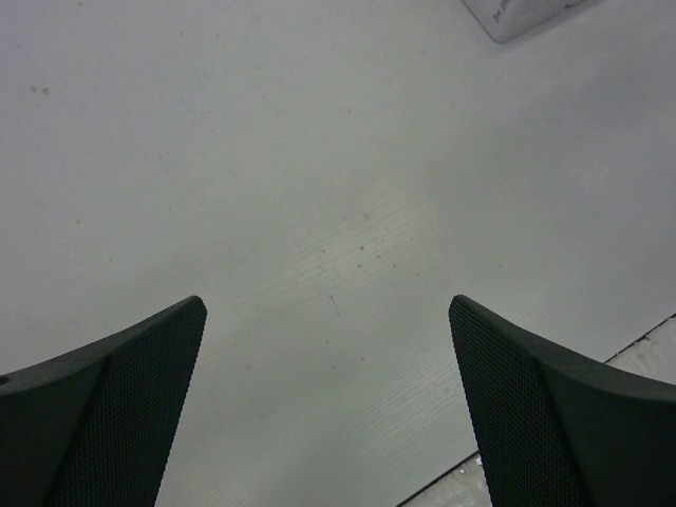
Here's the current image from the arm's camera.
<question>Please identify which of the surface at (280, 158) and the surface at (128, 374) is nearest the camera.</question>
<answer>The nearer one is the surface at (128, 374).</answer>
<question>Distance of the surface at (465, 67) from the lens? Report lengths in centimetres.</question>
<answer>Its depth is about 40.7 centimeters.</answer>
<question>Say the depth of the surface at (444, 287). Report lengths in centimetres.</question>
<answer>It's about 35.1 centimeters away.</answer>
<question>What is the depth value of the surface at (482, 92)? Report lengths in centimetres.</question>
<answer>The depth is 40.1 centimeters.</answer>
<question>How far back from the lens is the surface at (191, 261)? Report lengths in centimetres.</question>
<answer>34.3 centimeters or so.</answer>
<question>What distance separates the surface at (77, 173) from the camera? Report lengths in centimetres.</question>
<answer>It's roughly 35.4 centimeters from the lens.</answer>
<question>How far do you reckon the surface at (191, 261) is from the surface at (465, 67)? Report lengths in centimetres.</question>
<answer>That's roughly 32.0 centimeters.</answer>
